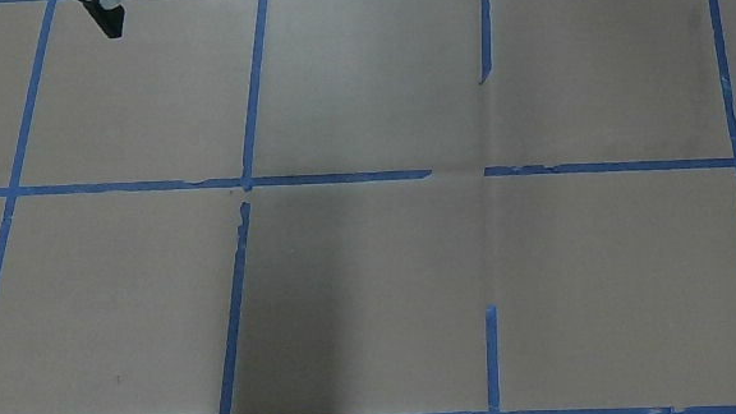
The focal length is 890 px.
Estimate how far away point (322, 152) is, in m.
0.901
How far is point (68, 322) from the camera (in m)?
0.841
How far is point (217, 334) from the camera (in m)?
0.830
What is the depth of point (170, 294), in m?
0.851
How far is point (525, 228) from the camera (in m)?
0.858
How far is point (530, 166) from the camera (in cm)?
88.2
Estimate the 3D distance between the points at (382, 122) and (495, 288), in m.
0.211
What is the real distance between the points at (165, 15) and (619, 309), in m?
0.585
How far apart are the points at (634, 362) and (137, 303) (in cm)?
46.8
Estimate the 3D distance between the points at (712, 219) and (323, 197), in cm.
37.7
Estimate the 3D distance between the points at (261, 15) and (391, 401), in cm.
45.1
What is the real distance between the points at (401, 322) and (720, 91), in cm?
39.5
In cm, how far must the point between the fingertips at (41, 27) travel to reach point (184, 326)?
37.4
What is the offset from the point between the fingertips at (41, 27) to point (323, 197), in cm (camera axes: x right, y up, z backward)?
11.5, -10.7, -34.2
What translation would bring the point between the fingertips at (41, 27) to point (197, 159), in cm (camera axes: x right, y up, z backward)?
-1.9, -6.8, -37.1
